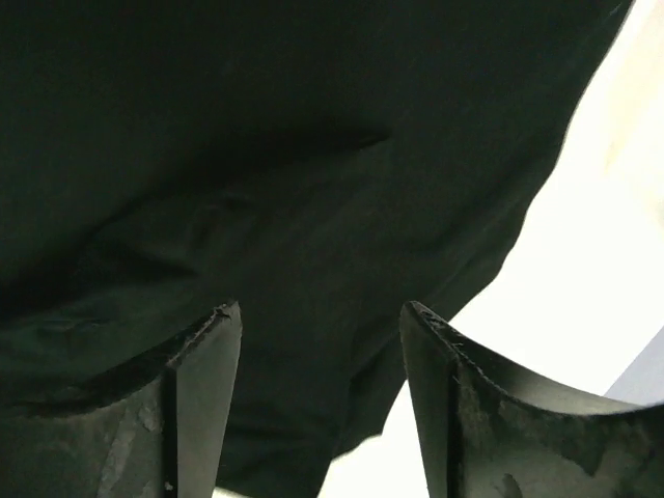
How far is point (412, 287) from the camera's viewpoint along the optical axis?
0.288 m

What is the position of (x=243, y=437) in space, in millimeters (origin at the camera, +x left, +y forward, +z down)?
(63, 313, 133)

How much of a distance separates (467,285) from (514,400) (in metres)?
0.246

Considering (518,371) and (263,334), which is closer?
(518,371)

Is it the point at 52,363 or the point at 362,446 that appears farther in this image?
the point at 362,446

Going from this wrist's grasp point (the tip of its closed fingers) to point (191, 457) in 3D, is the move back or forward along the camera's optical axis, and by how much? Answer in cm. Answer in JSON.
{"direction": "back", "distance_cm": 5.6}

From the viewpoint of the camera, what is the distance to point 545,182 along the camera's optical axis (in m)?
0.274

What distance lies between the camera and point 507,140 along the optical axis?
0.249m

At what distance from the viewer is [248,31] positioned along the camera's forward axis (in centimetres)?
18.4

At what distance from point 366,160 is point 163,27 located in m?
0.109

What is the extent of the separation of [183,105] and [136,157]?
31mm

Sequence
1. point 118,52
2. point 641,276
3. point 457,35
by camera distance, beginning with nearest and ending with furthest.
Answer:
point 118,52, point 457,35, point 641,276

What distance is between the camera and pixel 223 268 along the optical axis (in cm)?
23.8

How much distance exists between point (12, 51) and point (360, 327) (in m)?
0.226

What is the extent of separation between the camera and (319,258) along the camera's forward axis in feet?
0.834

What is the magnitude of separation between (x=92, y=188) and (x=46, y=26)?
0.214ft

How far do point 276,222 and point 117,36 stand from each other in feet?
0.352

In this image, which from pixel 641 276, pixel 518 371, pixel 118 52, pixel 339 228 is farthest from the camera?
pixel 641 276

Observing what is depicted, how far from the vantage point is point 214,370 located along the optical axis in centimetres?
11.1

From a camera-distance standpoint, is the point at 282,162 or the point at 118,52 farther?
the point at 282,162

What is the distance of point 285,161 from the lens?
0.218 m

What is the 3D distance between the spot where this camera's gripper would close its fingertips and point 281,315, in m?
0.123

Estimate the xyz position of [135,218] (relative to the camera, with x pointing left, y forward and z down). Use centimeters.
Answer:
(9.3, 20.9, -1.4)

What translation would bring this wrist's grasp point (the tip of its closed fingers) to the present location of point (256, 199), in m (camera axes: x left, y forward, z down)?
(0.033, 0.075, -0.045)

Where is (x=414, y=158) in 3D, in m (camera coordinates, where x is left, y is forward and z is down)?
(-0.043, 0.239, -0.048)

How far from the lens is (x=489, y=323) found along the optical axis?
333 millimetres

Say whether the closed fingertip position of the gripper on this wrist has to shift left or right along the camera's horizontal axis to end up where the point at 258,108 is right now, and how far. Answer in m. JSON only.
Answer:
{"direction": "left", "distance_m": 0.029}
